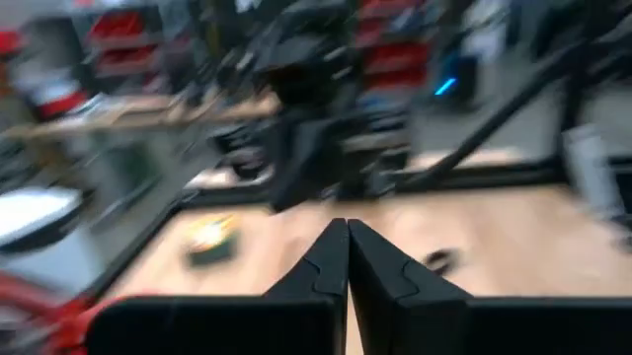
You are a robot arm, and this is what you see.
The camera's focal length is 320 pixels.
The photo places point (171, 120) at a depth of 1.84 meters.
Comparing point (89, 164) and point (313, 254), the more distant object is point (89, 164).
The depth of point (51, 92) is 2.06 meters.
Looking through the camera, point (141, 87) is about 3.61 meters away.
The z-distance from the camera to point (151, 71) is 3.55 meters.
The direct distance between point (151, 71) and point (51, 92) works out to 1.63 meters.
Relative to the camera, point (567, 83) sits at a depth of 0.50 meters.
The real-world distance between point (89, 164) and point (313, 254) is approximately 3.48 meters.
